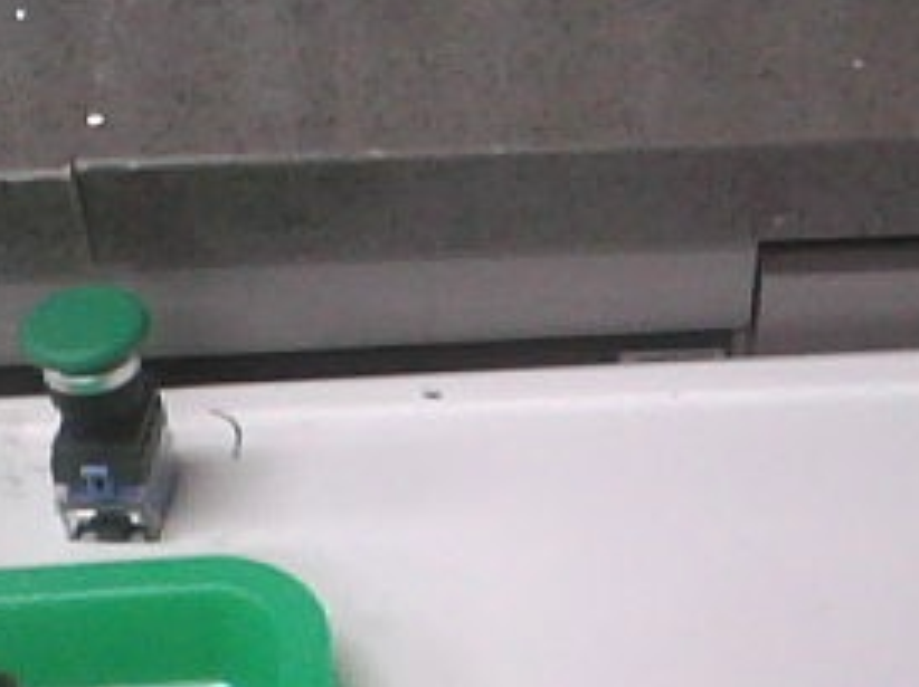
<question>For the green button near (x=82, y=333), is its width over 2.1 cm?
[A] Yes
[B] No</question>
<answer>[A] Yes</answer>
